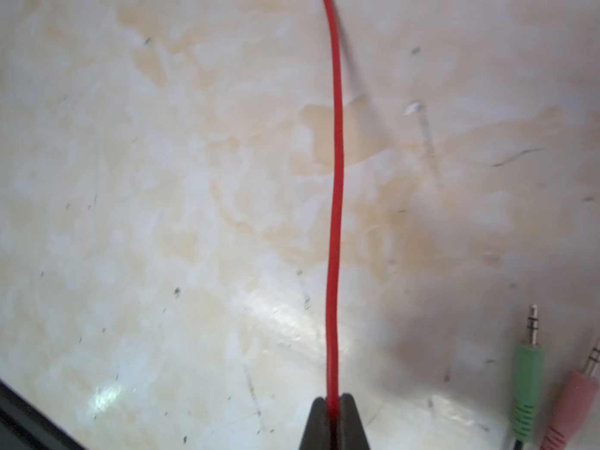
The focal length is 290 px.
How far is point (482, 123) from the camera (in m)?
0.113
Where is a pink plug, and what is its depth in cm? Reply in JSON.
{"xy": [582, 387], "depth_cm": 10.6}
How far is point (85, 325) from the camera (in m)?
0.179
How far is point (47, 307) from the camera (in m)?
0.188
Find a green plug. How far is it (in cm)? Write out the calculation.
Pixel: (527, 385)
Edge pixels: (524, 442), (532, 305)
Size in pixels = √((532 - 524)² + (442 - 305)²) = 137 px
Real size ≈ 5.0 cm
Distance from the camera = focal length × real size / size in pixels = 290 × 5.0 / 137 = 10.6 cm
